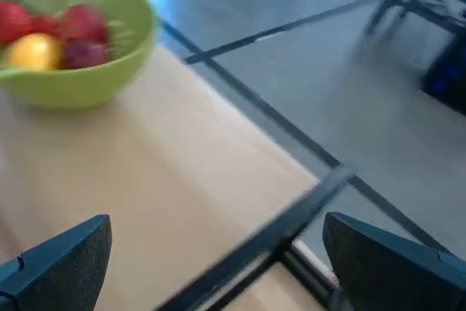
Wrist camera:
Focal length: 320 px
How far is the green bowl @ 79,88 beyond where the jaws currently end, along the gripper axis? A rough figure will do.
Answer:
13 centimetres.
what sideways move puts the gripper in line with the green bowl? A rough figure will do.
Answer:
9 centimetres to the left.
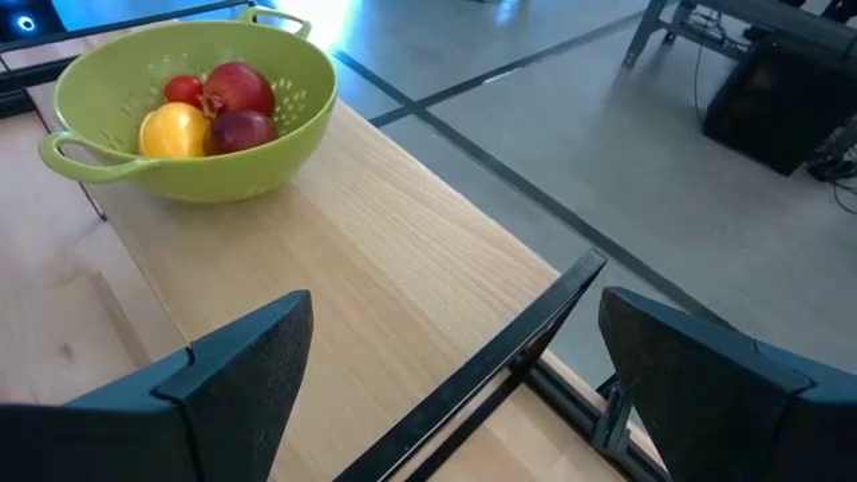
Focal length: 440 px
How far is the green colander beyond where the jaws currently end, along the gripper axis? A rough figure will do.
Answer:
19 centimetres.
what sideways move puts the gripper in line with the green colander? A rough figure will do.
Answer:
21 centimetres to the left.
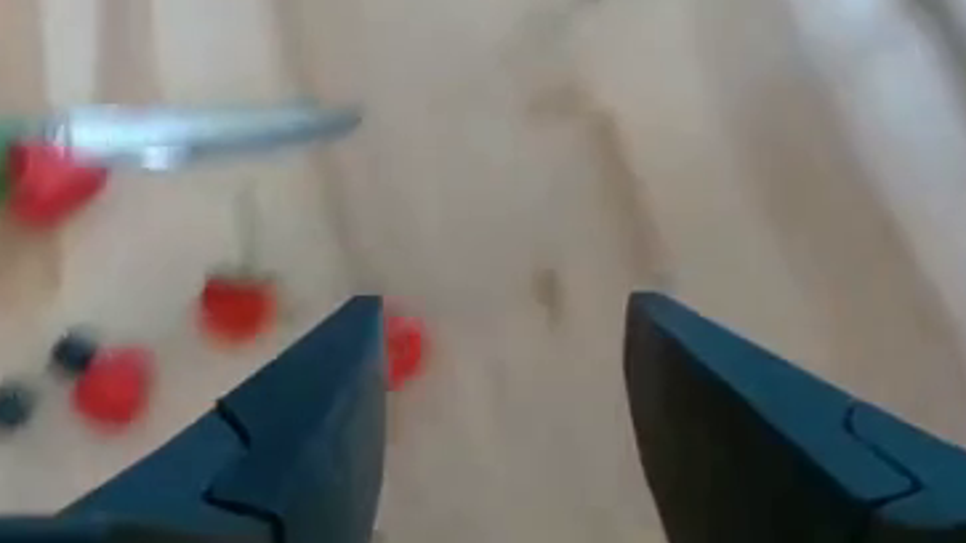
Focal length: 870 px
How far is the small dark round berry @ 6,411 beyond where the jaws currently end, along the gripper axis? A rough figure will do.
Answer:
15 centimetres.
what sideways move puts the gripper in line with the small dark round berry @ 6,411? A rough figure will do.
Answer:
15 centimetres to the left.
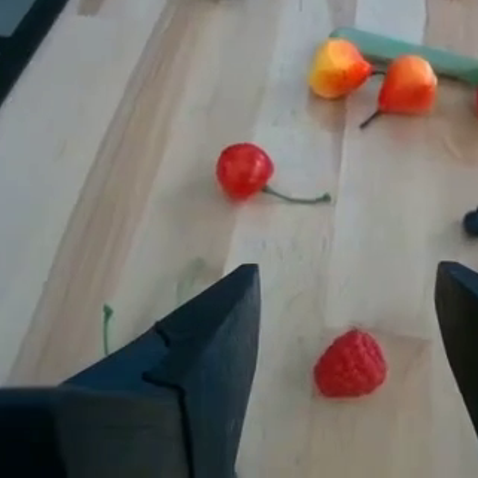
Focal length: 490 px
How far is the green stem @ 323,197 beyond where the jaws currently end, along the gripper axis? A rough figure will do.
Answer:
13 centimetres.
